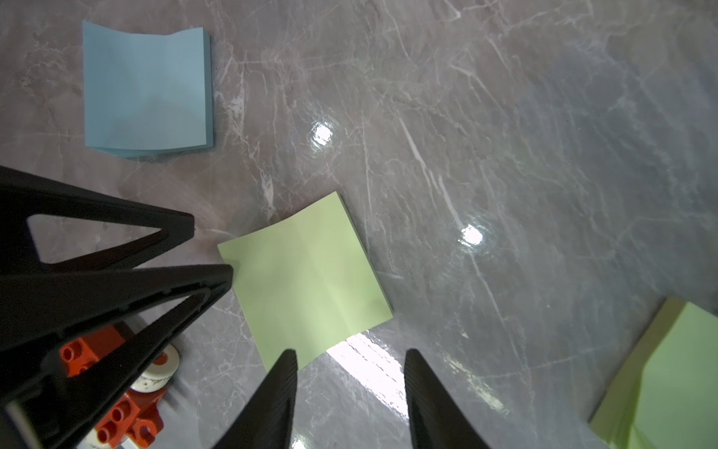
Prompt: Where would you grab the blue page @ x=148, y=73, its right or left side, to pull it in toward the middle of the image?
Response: Right

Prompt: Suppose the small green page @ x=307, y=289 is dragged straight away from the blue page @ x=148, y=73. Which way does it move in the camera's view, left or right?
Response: Right

